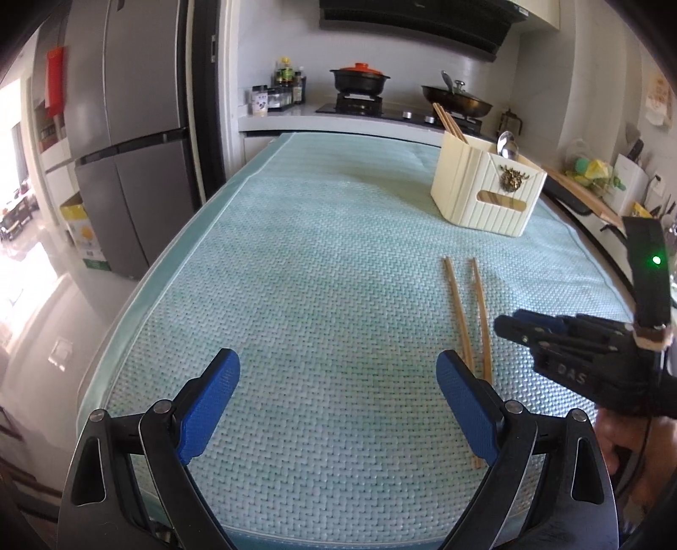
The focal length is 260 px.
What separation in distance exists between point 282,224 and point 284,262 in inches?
3.16

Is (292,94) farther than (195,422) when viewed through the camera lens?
Yes

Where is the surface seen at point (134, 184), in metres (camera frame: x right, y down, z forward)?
(-0.855, -0.405, 0.807)

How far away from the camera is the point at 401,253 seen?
29.8 centimetres

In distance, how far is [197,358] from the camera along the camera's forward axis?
180 mm

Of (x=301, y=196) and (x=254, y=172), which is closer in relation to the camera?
(x=301, y=196)

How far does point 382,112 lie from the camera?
0.914 m

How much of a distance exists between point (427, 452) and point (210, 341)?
0.604 ft

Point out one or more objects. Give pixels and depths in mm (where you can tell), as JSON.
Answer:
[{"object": "grey fridge", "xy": [127, 127]}, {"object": "cutting board", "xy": [580, 195]}, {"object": "cream utensil holder", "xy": [487, 195], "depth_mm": 320}, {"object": "teal mat", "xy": [296, 254], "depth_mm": 284}, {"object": "red-lidded pot", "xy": [360, 78], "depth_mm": 786}]

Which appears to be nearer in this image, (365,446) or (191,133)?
(365,446)

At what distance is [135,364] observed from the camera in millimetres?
162

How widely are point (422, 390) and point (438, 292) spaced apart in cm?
11.2

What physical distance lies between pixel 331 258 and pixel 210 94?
74.0 centimetres

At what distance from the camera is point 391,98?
108.7 cm

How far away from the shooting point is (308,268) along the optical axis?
26.8 cm

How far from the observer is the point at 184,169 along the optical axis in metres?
0.771

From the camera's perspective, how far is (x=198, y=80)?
0.548m

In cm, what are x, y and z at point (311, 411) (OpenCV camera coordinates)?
(-1.7, 8.9, 16.1)
